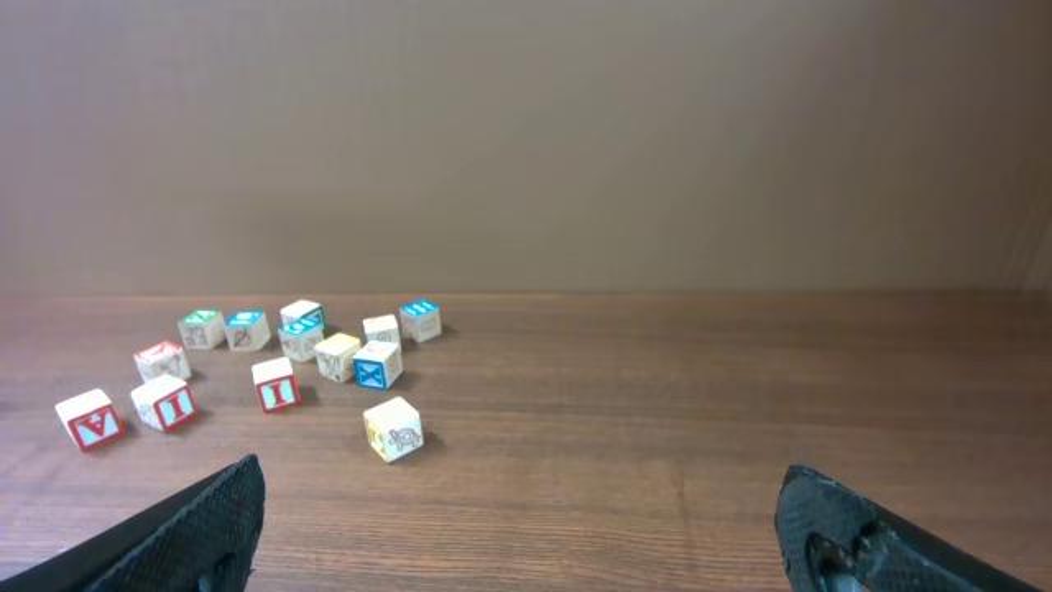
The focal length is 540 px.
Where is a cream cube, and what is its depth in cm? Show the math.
Position in the image: (337, 351)
Endpoints: (328, 377), (341, 333)
Span in the image = √((341 − 328)² + (377 − 333)²) = 46 px
Real span ≈ 4.1 cm
Depth = focal length × real span / span in the image = 540 × 4.1 / 46 = 48.1 cm
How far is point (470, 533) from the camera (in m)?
0.318
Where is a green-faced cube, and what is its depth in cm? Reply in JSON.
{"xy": [203, 323], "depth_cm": 52.9}
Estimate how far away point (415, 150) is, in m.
0.586
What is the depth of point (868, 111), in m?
0.545
